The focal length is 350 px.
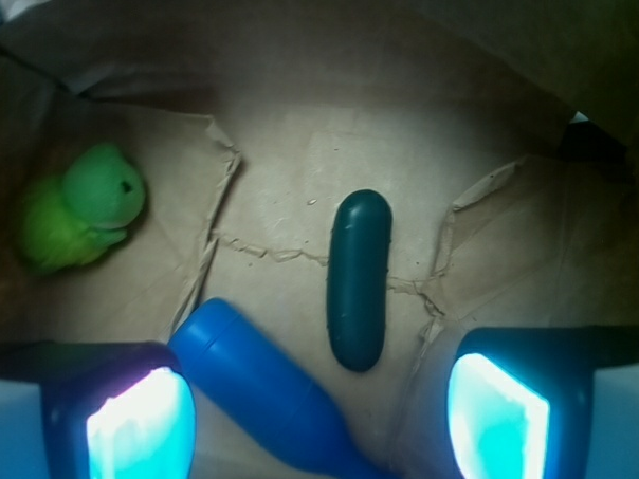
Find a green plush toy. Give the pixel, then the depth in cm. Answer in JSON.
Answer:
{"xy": [78, 212], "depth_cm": 13.8}

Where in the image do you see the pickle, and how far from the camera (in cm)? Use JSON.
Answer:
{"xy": [359, 279], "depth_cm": 13.8}

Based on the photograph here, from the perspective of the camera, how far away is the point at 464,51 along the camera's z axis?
13.4 cm

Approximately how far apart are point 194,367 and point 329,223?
83mm

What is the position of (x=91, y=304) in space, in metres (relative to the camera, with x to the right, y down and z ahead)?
(-0.113, 0.032, 0.163)

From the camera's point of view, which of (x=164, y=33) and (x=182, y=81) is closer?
(x=164, y=33)

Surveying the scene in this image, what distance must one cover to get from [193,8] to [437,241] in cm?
13.8

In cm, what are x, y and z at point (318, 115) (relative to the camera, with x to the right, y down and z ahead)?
(0.0, -5.7, 16.1)

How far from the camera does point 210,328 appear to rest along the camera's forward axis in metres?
0.132

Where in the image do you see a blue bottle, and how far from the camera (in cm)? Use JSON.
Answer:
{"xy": [263, 405], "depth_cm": 12.9}

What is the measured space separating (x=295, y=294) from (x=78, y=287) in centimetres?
10.9

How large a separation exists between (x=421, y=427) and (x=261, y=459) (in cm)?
7.1

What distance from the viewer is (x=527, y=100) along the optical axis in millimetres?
143

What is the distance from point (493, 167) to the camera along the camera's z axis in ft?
0.501

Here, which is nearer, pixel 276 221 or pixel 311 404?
pixel 311 404

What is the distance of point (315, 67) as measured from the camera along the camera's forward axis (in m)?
0.152

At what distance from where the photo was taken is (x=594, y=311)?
0.136 m

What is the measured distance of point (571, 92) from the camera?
0.093m

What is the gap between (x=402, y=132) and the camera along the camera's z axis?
15.7cm
